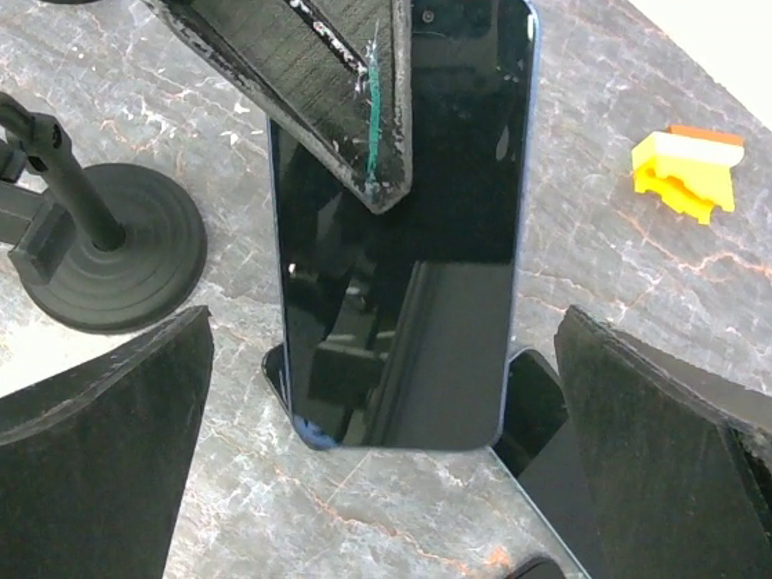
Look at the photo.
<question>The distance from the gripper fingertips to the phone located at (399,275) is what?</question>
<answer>about 0.028 m</answer>
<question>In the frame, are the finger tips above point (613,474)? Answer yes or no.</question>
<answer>yes</answer>
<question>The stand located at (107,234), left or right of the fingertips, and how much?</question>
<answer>0.166 m left</answer>
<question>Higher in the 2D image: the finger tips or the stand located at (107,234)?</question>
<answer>the stand located at (107,234)</answer>
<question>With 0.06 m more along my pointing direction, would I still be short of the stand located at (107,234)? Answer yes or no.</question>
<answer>yes</answer>
